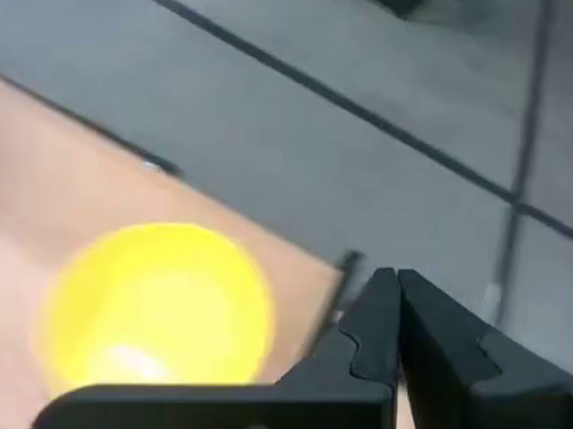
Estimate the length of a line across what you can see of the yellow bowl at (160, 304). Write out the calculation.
Actual size ≈ 12.4 cm
Opposite edges: (43, 311), (271, 299)
Apparent size = sqrt((271 - 43)^2 + (311 - 299)^2) = 228 px
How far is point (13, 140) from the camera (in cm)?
34.1
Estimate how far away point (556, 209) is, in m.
2.160
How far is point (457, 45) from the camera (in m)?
2.711
